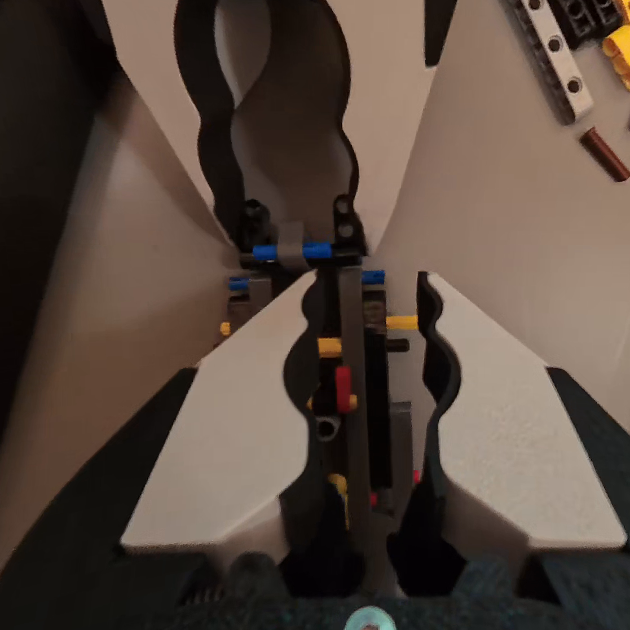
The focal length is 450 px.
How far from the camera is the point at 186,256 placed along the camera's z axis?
175 millimetres

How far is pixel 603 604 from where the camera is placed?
0.05 metres

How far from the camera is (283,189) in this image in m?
0.17

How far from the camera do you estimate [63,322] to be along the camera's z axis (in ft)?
0.59

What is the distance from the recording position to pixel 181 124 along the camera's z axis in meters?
0.13

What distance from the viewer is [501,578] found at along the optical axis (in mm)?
54

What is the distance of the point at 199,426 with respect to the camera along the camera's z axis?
0.276 ft

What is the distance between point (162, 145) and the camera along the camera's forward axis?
0.571ft

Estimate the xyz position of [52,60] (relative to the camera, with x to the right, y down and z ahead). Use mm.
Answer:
(-80, -80, 158)

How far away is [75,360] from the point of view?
0.590 feet
